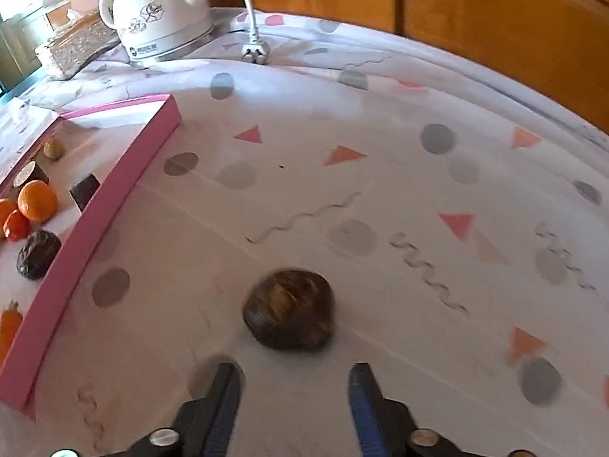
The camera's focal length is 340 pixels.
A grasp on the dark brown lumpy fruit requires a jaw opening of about 5.0 cm.
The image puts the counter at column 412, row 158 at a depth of 25.2 cm.
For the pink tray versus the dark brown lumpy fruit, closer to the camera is the dark brown lumpy fruit.
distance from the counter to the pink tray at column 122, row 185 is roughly 23.5 cm
